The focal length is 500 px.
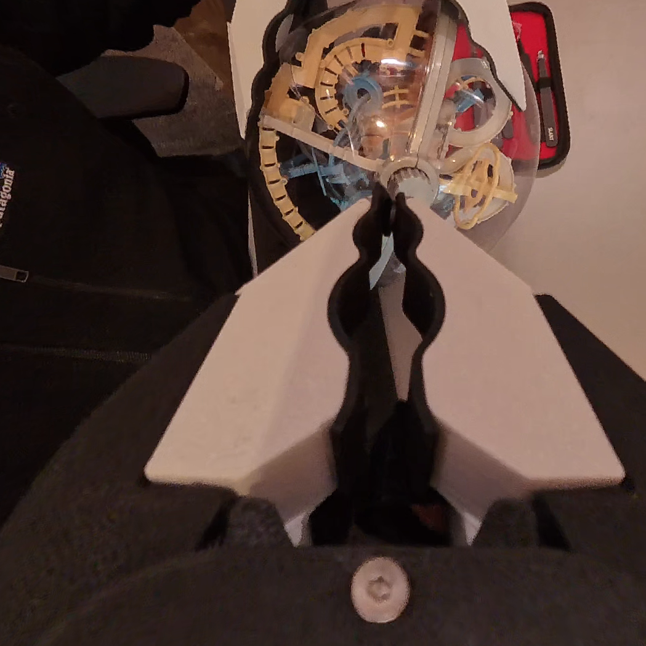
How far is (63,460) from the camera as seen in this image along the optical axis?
7.4 centimetres

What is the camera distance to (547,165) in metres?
0.381

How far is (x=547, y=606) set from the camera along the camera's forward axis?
5.1 cm

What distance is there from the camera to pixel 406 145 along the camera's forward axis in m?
0.233

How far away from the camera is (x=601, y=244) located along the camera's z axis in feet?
1.210

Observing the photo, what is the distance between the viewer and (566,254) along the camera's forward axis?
0.377 metres

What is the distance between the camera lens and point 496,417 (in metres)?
0.072

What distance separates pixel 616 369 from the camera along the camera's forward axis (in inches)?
2.98

